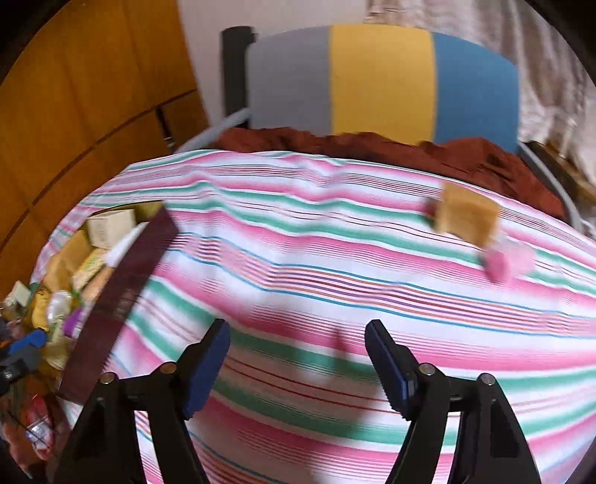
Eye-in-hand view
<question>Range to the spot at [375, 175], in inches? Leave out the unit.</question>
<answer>11.9</answer>
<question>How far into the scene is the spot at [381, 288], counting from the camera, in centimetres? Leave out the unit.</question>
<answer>18.8</answer>
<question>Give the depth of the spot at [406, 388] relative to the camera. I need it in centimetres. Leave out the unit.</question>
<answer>6.4</answer>
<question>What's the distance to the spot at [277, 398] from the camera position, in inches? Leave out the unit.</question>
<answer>5.5</answer>
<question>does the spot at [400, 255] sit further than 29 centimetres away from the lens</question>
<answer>Nope</answer>
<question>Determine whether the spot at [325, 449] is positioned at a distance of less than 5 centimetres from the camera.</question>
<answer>Nope</answer>
